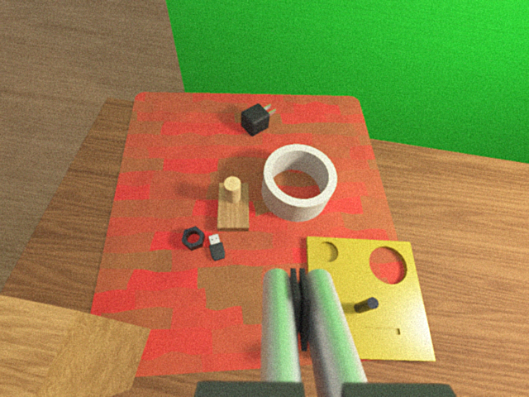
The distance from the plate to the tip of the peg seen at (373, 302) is 1.7 inches.
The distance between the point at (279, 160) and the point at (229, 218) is 4.2 inches.
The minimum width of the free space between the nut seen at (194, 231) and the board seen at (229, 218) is 0.7 inches.
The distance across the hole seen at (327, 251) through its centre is 1.1 inches.
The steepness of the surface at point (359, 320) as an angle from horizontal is 0°.
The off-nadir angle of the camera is 28°.
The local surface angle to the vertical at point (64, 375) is 0°.
